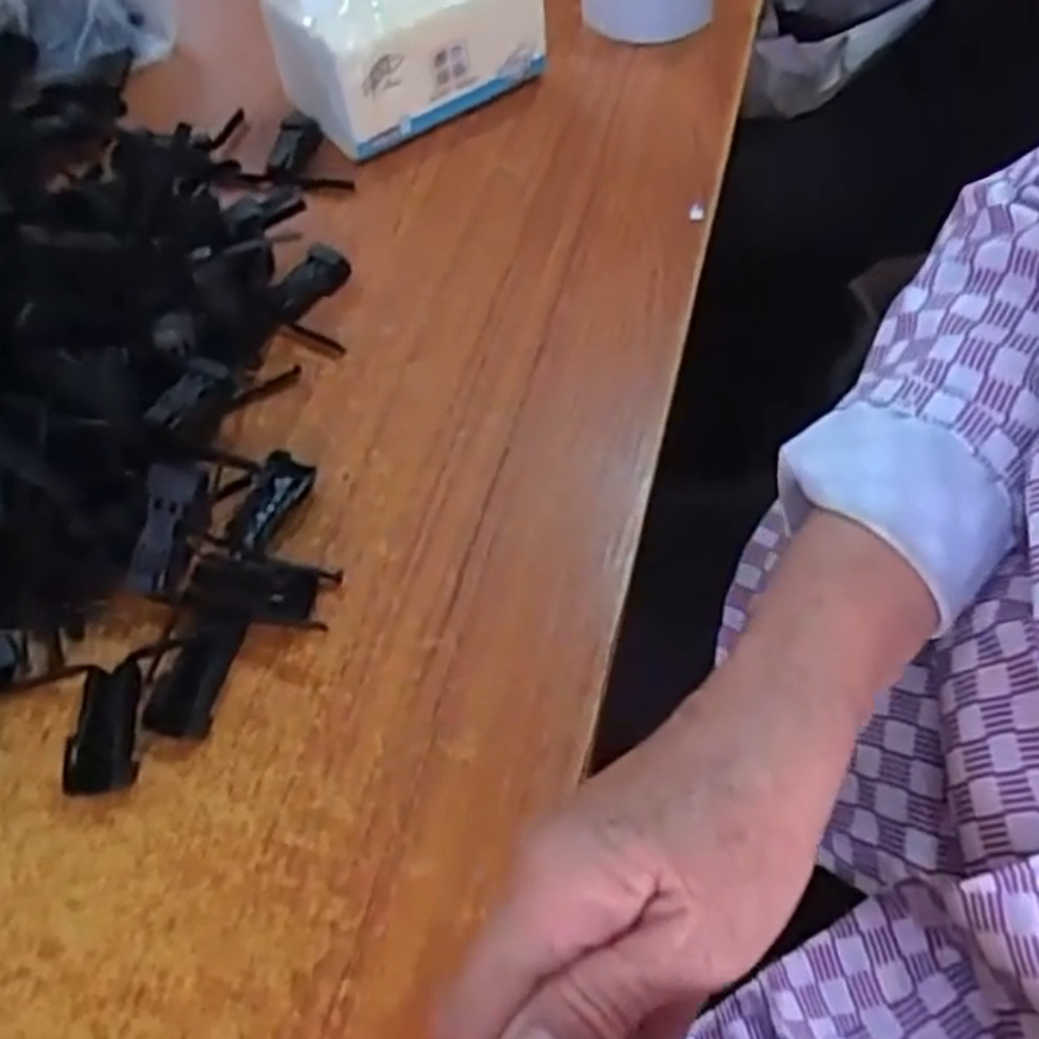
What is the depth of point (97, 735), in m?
0.332
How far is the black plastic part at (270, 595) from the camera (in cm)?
36.8
